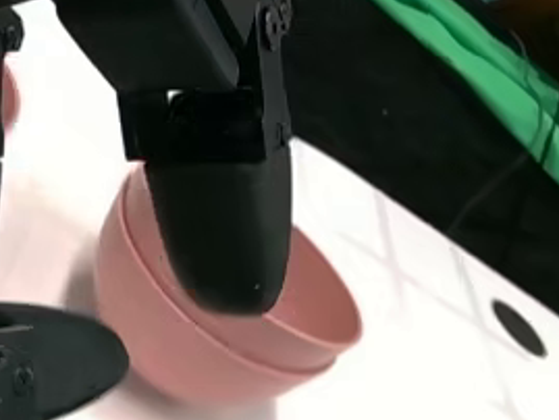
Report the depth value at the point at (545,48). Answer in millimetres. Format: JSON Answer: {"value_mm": 1236}
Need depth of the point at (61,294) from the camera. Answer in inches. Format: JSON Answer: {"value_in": 13.9}
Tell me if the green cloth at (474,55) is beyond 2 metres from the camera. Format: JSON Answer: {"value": false}
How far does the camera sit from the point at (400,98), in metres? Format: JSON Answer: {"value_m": 0.956}
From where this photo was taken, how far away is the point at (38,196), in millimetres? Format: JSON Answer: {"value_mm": 391}
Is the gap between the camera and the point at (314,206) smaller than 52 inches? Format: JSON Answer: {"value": true}
